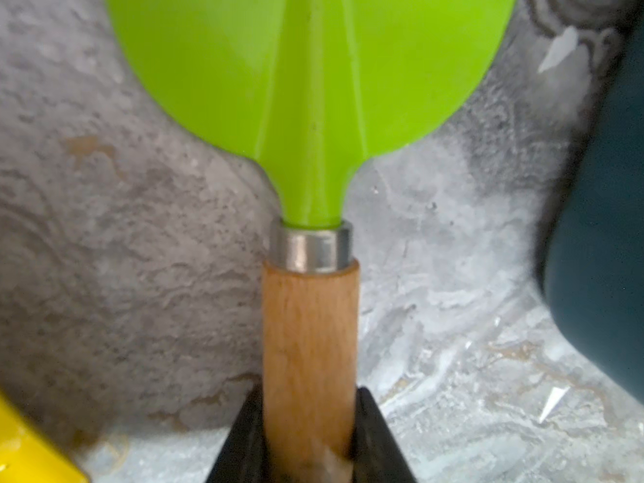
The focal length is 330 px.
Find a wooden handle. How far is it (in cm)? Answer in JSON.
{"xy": [291, 405], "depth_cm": 6.6}
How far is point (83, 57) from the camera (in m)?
0.06
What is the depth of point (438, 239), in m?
0.09
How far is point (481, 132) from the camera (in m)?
0.09
